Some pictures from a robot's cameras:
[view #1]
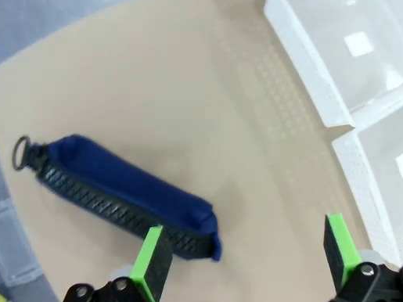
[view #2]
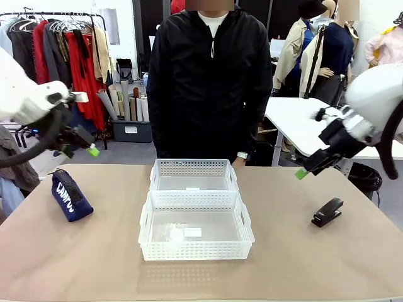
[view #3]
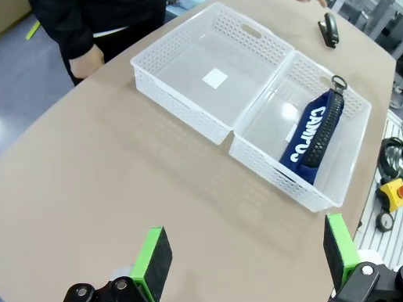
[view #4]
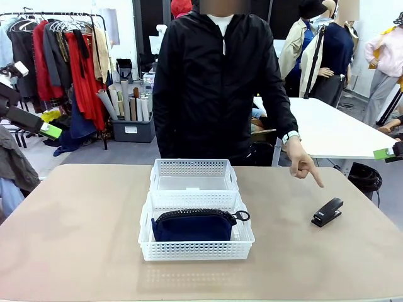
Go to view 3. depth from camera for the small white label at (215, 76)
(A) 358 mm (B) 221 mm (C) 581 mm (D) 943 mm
C

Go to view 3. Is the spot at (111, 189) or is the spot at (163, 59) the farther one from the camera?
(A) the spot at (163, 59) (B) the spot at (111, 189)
A

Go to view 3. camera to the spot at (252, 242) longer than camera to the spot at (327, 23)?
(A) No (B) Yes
A

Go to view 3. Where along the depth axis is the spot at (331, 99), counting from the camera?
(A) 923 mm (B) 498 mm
B

